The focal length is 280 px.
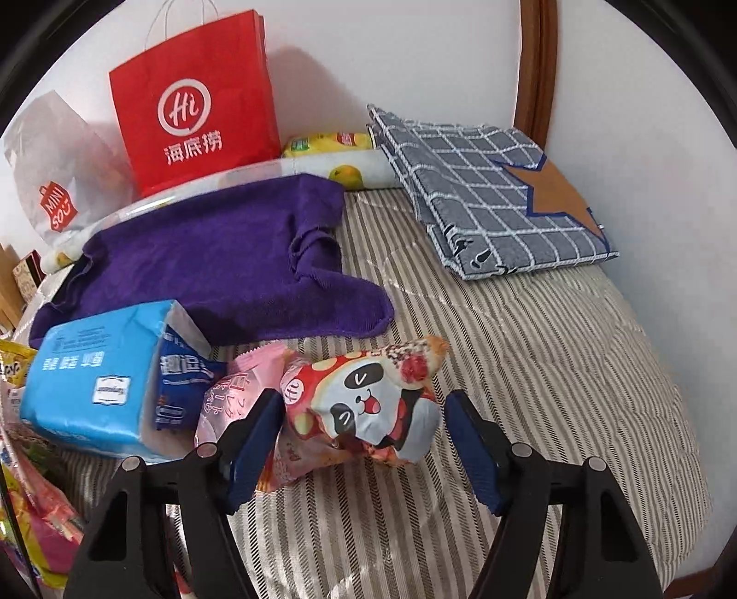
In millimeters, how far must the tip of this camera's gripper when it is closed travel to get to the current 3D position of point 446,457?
55

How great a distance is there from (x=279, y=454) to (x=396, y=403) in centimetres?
5.3

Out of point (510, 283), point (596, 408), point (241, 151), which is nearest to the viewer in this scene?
point (596, 408)

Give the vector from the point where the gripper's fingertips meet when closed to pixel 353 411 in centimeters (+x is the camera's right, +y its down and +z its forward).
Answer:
(-0.5, -0.5, -3.2)

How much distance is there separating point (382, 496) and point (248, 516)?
0.070m

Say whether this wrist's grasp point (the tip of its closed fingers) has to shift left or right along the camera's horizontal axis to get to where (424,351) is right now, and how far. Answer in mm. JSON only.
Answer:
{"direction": "right", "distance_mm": 22}

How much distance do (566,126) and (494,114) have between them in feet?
0.490

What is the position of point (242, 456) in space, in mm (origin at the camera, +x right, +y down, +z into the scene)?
(-35, 39, 70)

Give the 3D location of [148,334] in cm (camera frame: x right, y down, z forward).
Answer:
(-11.2, 0.7, 11.6)

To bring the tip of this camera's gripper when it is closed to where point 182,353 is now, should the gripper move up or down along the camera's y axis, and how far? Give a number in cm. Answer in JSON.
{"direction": "up", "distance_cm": 2.0}

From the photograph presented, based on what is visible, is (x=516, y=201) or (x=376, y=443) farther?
(x=516, y=201)

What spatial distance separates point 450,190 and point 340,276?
0.486 ft

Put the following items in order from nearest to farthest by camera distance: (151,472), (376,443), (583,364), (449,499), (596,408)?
(151,472)
(376,443)
(449,499)
(596,408)
(583,364)

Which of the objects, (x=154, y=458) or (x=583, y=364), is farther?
(x=583, y=364)

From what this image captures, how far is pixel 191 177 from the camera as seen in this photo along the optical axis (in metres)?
0.312

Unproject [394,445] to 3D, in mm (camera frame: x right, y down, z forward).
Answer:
(11, 46, 98)

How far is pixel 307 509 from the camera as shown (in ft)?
0.378

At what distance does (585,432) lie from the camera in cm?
13.1

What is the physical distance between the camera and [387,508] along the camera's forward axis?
11.6 cm

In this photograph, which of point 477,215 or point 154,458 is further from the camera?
point 477,215

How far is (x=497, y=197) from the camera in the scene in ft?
0.874

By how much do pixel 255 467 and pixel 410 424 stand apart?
2.23 inches

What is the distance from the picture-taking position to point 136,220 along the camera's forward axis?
0.268 meters

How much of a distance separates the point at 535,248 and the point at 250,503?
0.286 metres

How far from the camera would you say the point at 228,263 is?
237 mm

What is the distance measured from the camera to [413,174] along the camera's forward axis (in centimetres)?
24.4

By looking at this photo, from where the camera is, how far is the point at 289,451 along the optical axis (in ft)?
0.345
